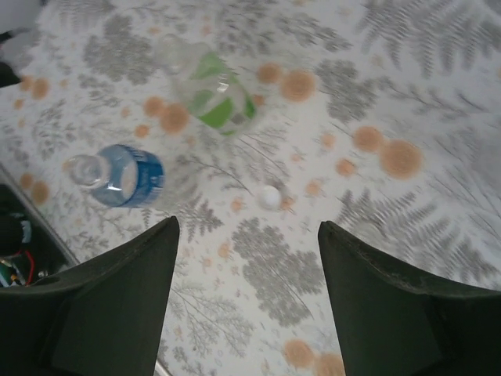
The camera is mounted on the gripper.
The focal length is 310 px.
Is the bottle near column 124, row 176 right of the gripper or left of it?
Easy: left.

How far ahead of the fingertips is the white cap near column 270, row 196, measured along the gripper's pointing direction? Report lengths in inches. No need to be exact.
The white cap near column 270, row 196: 6 in.

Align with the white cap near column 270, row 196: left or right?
Right, that's it.

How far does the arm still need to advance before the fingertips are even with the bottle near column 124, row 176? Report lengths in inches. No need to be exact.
Around 4 in forward.

